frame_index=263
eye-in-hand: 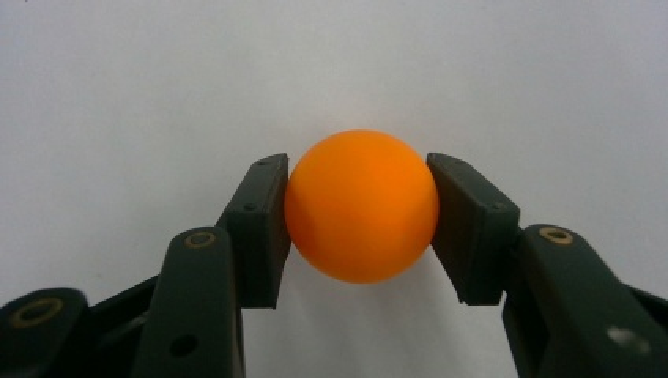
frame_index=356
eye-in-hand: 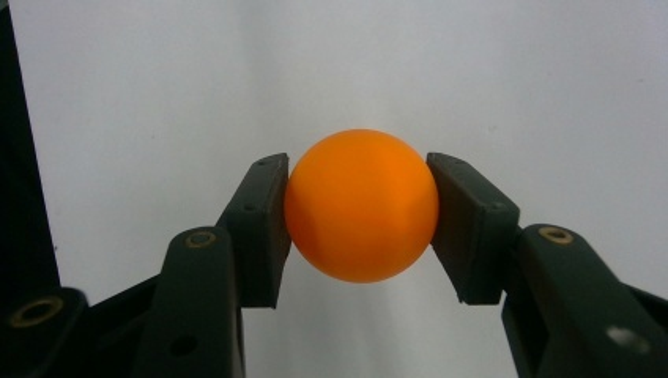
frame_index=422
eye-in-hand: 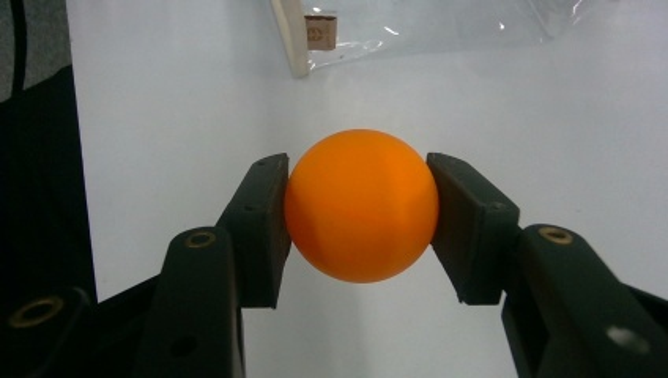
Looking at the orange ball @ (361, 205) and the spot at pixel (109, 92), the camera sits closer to the orange ball @ (361, 205).
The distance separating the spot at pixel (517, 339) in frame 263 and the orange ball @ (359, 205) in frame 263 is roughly 44 mm.
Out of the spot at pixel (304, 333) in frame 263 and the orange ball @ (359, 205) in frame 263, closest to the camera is the orange ball @ (359, 205) in frame 263.
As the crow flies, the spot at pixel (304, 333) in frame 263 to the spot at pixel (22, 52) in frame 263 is 153 mm.
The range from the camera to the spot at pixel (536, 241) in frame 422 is 71 mm.
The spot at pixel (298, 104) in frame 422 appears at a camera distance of 238 mm.
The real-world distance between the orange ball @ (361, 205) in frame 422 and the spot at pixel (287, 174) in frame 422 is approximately 33 mm.
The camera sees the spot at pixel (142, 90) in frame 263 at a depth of 130 mm.
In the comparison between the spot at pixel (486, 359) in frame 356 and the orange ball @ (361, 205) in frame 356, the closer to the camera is the orange ball @ (361, 205) in frame 356.
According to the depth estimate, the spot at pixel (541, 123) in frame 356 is 178 mm from the camera.
